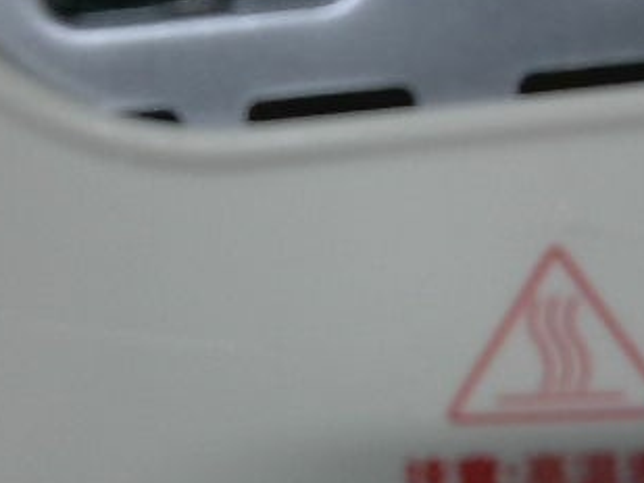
Estimate depth: the spot at pixel column 142, row 431.
A. 7.9 cm B. 4.0 cm
A
From the camera, how far is the spot at pixel column 524, row 238?
A. 7.3 cm B. 4.0 cm
A
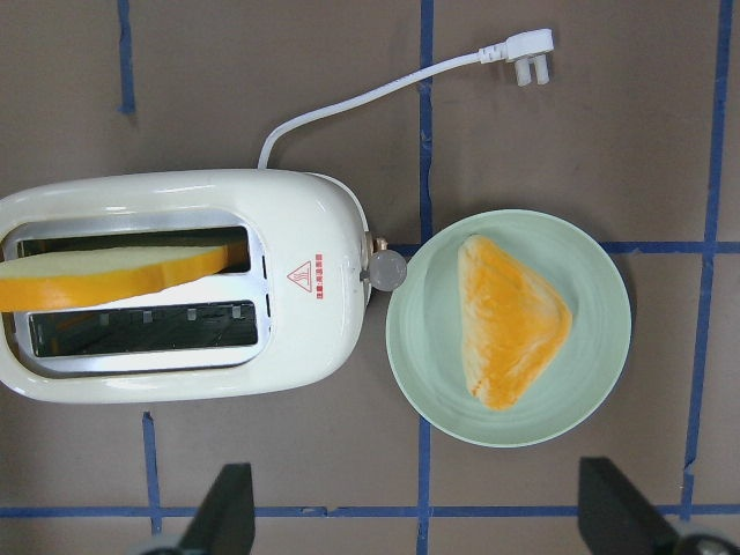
Estimate depth: the spot at pixel column 7, row 130.
A. 16.7 cm B. 27.1 cm C. 43.8 cm D. 10.3 cm
C
From the camera, how far is the spot at pixel column 256, row 480?
A. 11.7 cm B. 23.7 cm C. 47.9 cm D. 96.9 cm
C
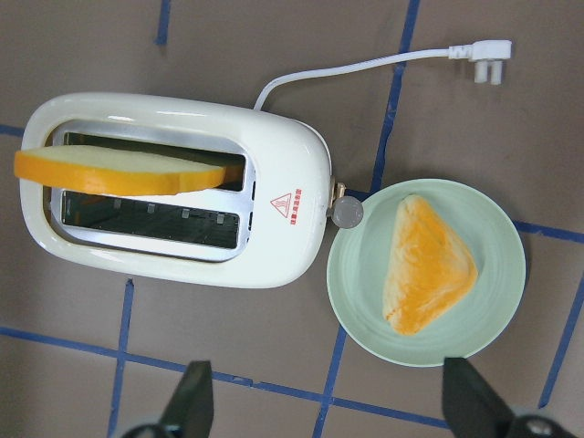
Estimate depth: the spot at pixel column 268, row 331.
A. 103.0 cm B. 223.8 cm C. 47.4 cm
C
From the camera, how far is the spot at pixel column 420, row 357?
A. 44.6 cm B. 21.9 cm
A
